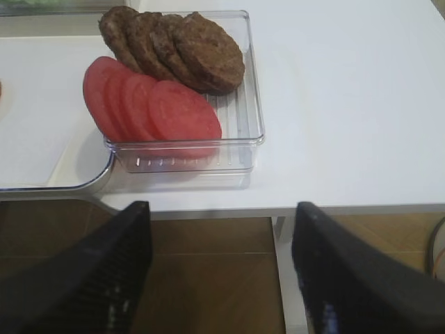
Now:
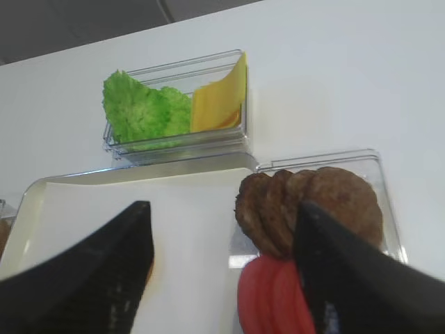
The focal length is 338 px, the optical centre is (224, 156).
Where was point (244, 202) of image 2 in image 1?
[111, 15]
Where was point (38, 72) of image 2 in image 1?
out of view
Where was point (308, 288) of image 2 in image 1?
on the gripper
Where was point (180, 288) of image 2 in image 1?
[26, 123]
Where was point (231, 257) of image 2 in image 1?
hidden
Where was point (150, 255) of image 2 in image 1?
on the gripper
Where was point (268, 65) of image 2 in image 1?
out of view
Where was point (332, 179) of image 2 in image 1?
[204, 24]
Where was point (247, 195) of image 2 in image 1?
[116, 13]
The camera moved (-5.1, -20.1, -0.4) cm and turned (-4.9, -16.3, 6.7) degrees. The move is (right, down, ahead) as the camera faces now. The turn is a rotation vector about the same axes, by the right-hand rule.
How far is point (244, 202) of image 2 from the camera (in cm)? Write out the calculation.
Same point in image 1: (111, 15)
Lens distortion: small
With the camera's turn undone = (111, 15) rotated by (4.9, 16.3, -6.7) degrees = (192, -2)
Shift in y = -2 − 202 = -204 px
Pixels from centre = -2 − 156 = -158 px
Depth = (focal length × move down − pixels from centre × move ahead) / shift = (338 × (-20.1) − (-158) × (-0.4)) / (-204) = (-6793.8 − 63.2) / (-204) = -6857 / (-204) = 33.6 cm
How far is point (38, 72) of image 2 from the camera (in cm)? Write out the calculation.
Same point in image 1: out of view, so can't triangulate
Estimated depth ≈ 72.3 cm
